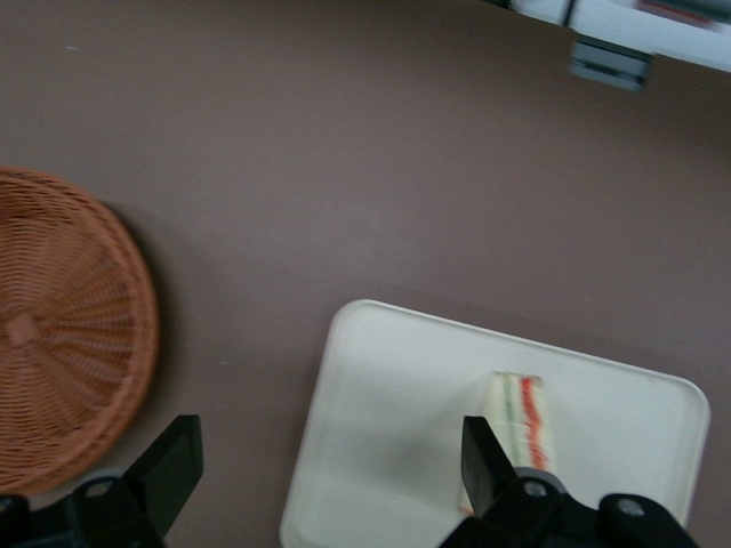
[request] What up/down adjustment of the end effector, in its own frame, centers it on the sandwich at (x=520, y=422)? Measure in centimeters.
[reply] down 7.0
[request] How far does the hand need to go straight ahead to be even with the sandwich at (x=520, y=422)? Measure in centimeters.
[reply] 13.3
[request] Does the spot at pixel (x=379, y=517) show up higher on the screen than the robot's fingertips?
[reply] no
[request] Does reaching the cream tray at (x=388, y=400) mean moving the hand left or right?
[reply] right
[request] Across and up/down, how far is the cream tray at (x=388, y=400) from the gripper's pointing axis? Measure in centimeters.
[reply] right 3.4, down 11.0
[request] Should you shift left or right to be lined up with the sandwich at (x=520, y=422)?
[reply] right
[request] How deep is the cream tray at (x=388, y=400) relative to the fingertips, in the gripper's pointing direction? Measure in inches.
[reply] 10.1
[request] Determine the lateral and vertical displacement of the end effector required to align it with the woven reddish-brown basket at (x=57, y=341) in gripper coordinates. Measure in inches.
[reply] left 11.3, down 2.0
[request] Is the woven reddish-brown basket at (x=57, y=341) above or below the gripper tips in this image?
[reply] above
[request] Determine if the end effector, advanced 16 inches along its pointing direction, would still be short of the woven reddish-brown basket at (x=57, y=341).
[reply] no
